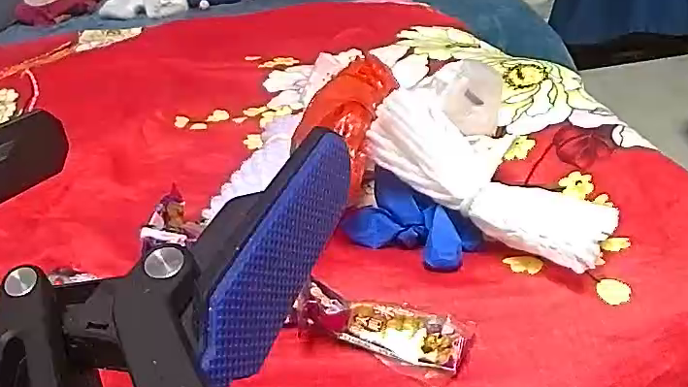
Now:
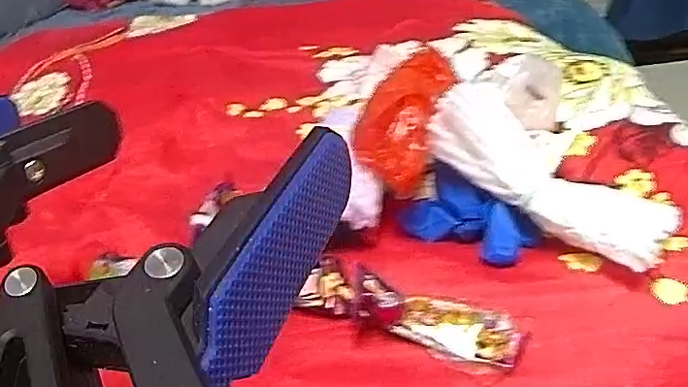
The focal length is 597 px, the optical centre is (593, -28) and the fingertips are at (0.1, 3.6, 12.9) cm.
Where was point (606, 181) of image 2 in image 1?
[547, 184]
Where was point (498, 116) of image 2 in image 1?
[437, 123]
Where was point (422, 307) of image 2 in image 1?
[367, 313]
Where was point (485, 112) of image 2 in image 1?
[424, 118]
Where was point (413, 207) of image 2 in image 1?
[356, 214]
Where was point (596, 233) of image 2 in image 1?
[537, 236]
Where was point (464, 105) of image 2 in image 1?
[402, 111]
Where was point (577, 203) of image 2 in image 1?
[518, 206]
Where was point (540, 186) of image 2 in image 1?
[481, 191]
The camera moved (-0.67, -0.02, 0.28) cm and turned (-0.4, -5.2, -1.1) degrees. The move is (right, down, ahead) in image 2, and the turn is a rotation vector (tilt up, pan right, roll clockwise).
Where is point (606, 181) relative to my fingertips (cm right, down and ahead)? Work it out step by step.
Same point in image 1: (547, 184)
Lens distortion: small
Without the rotation = (547, 184) rotated by (0.4, 5.2, 1.1) degrees = (597, 178)
Shift in x = 597 − 606 = -9 px, too small to triangulate
Estimated depth ≈ 37.2 cm
Right of the camera ≈ 0.9 cm
Down from the camera ≈ 13.7 cm
From the fingertips = (right, down, depth) − fingertips = (0.9, 13.7, 37.2) − (0.1, 3.6, 12.9) = (0.8, 10.1, 24.3) cm
Between the fingers? no
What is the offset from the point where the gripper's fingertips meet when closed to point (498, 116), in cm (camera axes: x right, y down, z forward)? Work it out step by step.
Same point in image 1: (437, 123)
Lens distortion: small
Without the rotation = (437, 123) rotated by (0.4, 5.2, 1.1) degrees = (491, 113)
Shift in x = 491 − 498 = -7 px, too small to triangulate
Estimated depth ≈ 30.4 cm
Right of the camera ≈ -5.0 cm
Down from the camera ≈ 7.6 cm
From the fingertips = (right, down, depth) − fingertips = (-5.0, 7.6, 30.4) − (0.1, 3.6, 12.9) = (-5.1, 4.0, 17.5) cm
Between the fingers? no
